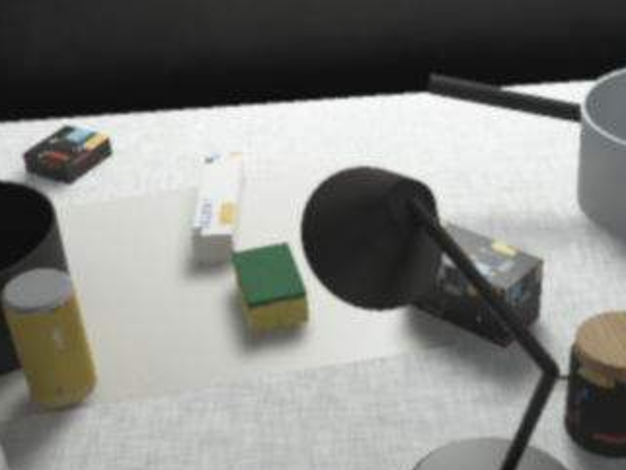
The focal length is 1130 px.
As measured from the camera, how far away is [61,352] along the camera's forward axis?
3.386 ft

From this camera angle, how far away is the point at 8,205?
121.9 centimetres

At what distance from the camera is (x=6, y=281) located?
1.068 metres

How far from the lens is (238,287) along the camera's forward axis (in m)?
1.188

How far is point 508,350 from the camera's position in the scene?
3.590 feet

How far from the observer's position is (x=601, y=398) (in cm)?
92.6

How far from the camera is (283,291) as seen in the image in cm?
113.3

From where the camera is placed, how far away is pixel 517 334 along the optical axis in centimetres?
78.7

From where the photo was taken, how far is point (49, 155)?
56.03 inches
